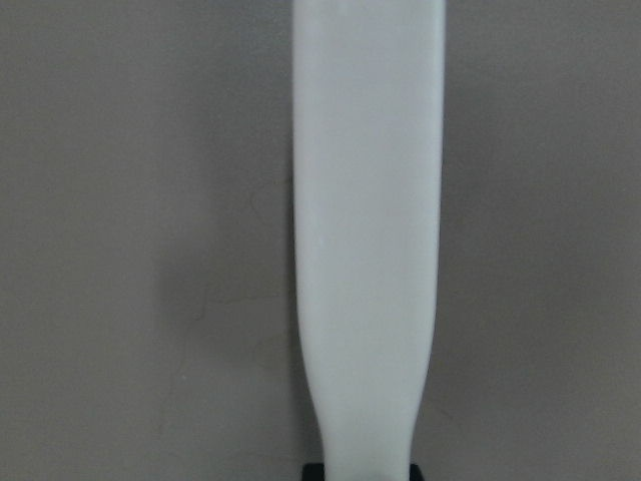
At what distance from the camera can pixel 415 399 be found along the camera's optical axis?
0.124 m

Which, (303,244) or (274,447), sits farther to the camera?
(274,447)

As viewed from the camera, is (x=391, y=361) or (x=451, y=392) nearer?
(x=391, y=361)

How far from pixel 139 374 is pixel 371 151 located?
15.3cm

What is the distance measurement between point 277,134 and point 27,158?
10.8 centimetres

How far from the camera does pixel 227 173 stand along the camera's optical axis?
0.646ft

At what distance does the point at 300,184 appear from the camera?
0.118 m

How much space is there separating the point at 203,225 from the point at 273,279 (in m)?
0.038

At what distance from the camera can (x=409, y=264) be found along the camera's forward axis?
11.7 centimetres

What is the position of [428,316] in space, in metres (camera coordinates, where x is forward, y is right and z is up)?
(0.122, 0.028, -0.020)

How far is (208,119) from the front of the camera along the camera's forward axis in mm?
195

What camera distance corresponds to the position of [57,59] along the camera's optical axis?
0.639 feet

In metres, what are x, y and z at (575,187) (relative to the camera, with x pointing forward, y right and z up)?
(0.195, 0.107, 0.022)

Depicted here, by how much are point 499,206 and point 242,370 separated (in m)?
0.131

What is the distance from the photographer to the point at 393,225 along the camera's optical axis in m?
0.115

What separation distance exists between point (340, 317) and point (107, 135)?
139mm

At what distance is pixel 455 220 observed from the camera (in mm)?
197

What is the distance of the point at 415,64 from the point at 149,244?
0.454 feet

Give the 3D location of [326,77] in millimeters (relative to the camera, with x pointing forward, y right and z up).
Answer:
(111, 1, 39)

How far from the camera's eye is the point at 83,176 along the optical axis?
198 millimetres

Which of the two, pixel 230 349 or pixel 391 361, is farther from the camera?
pixel 230 349
